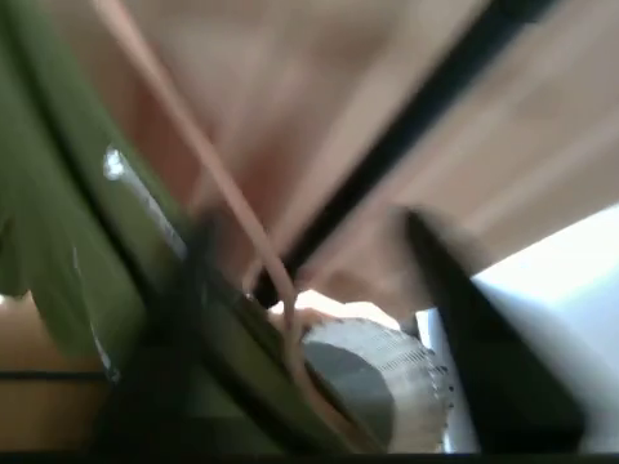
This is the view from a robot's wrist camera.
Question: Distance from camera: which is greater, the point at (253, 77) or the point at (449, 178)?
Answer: The point at (449, 178) is deeper.

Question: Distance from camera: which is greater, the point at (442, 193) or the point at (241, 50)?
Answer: The point at (442, 193) is deeper.

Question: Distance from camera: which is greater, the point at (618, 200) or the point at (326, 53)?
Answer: The point at (618, 200) is deeper.

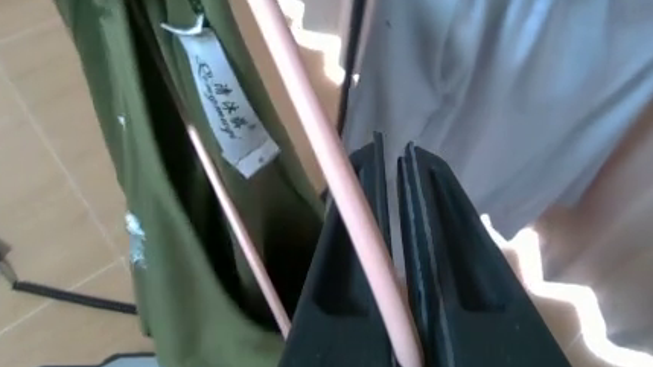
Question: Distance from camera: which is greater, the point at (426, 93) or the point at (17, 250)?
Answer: The point at (17, 250) is deeper.

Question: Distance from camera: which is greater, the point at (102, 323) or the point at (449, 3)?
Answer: The point at (102, 323) is deeper.

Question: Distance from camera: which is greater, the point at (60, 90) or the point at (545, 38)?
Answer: The point at (60, 90) is deeper.

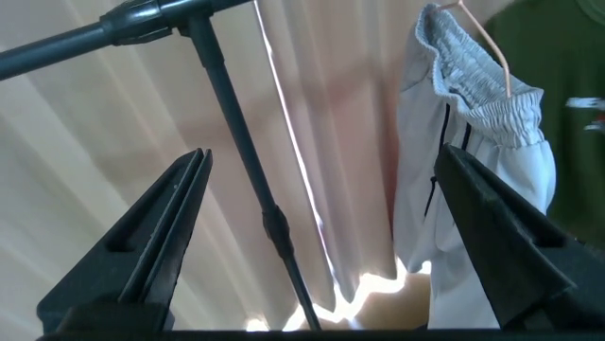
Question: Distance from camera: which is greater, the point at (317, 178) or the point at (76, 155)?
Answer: The point at (317, 178) is deeper.

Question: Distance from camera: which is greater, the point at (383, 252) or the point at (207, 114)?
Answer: The point at (383, 252) is deeper.

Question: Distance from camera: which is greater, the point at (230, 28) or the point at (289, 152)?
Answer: The point at (289, 152) is deeper.

